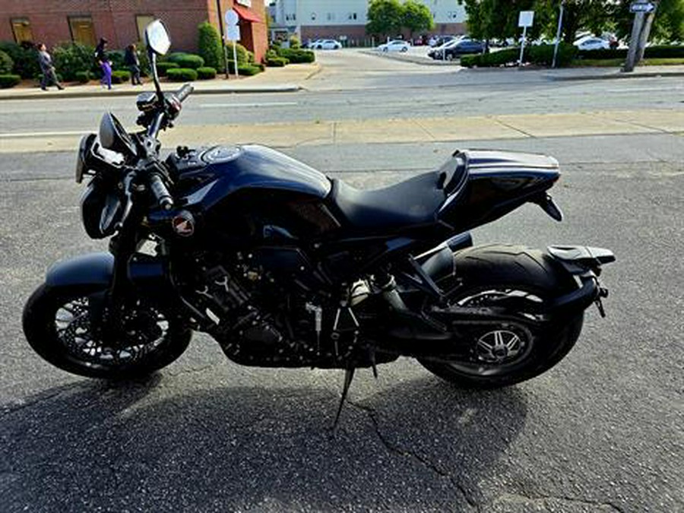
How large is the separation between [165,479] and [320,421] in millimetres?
757

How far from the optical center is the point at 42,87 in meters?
19.8

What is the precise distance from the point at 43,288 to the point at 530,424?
2.52m

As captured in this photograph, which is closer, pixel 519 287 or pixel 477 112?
pixel 519 287

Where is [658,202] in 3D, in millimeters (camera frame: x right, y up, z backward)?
(3485, 594, -5281)

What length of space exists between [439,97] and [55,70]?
1840 centimetres

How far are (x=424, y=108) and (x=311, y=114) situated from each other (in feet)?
9.72

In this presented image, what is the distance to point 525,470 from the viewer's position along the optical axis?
2.13 metres

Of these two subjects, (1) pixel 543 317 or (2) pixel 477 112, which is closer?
(1) pixel 543 317

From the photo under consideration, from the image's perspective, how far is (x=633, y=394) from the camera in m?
2.55

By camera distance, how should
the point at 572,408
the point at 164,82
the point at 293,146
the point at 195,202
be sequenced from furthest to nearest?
1. the point at 164,82
2. the point at 293,146
3. the point at 572,408
4. the point at 195,202

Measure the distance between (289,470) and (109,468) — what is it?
32.3 inches

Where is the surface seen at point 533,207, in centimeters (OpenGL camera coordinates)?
(213, 55, -535)

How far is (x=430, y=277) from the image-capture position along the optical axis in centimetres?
220

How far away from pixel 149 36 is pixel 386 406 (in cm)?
210

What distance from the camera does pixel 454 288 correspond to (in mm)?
2238

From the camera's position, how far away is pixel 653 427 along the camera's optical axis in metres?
2.34

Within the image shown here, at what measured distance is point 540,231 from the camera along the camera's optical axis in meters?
4.67

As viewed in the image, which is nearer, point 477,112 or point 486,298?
point 486,298

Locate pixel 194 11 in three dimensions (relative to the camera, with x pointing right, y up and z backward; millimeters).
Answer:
(-7978, 13207, -25891)

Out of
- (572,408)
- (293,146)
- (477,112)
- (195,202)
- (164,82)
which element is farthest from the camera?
(164,82)

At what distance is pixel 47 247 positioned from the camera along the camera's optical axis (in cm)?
450

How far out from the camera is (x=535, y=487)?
2047 mm
